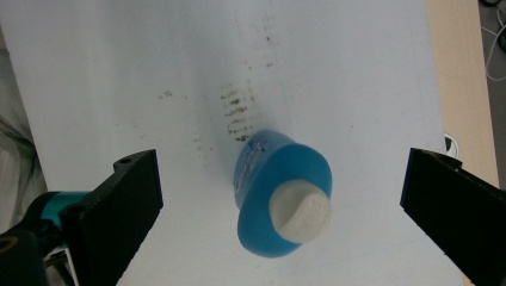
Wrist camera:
The bottle @ (283, 175) or the white cap @ (300, 204): which one is nearer the camera?
A) the bottle B) the white cap
B)
how wide the white cap @ (300, 204) is?
A) 55 millimeters B) 32 millimeters
B)
